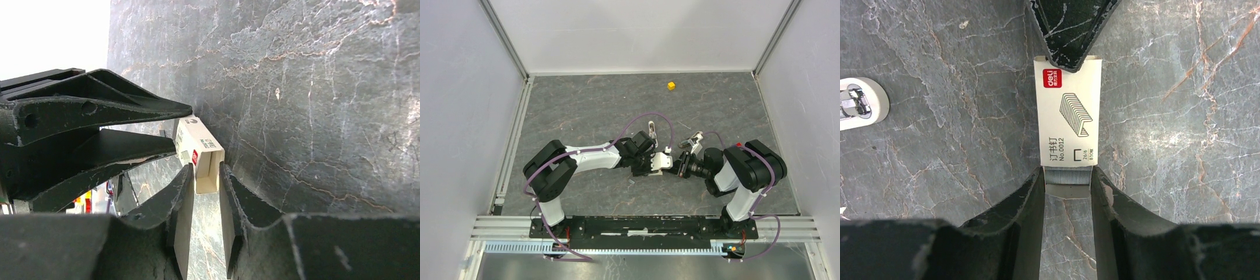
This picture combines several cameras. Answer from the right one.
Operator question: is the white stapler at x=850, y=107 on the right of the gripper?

no

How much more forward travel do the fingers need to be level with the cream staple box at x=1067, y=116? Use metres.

0.005 metres

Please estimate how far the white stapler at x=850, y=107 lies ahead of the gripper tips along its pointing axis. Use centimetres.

2.3 centimetres

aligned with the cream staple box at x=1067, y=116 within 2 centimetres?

no

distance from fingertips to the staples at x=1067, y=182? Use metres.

0.010 metres

